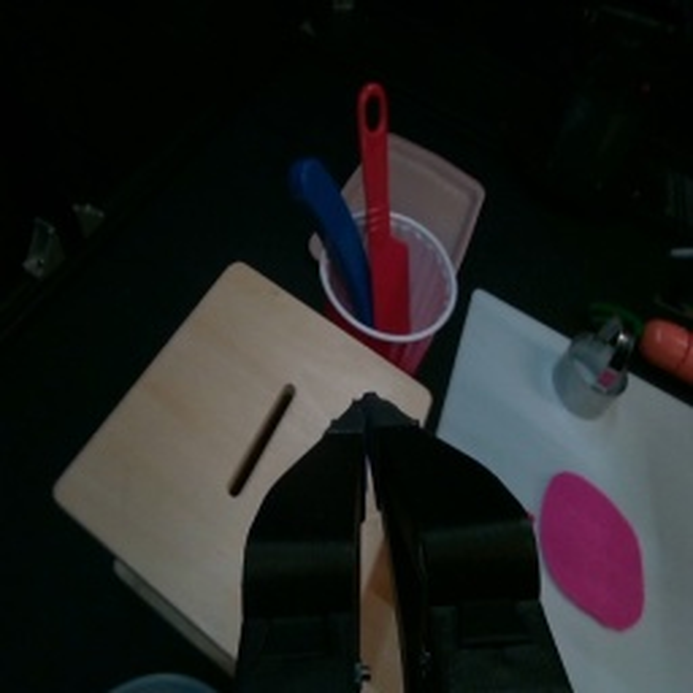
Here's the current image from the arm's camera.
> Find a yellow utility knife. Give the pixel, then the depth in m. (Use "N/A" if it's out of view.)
N/A
> How far back from the lens is pixel (396,477)? No need to be exact.
About 0.09 metres
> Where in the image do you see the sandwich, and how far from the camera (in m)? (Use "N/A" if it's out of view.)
N/A
> Where in the image do you see the red knife, and how far from the camera (in m)? (Use "N/A" if it's out of view.)
(377,177), 0.31 metres
> Pick the nearer of pixel (328,461) and pixel (442,542).
Pixel (442,542)
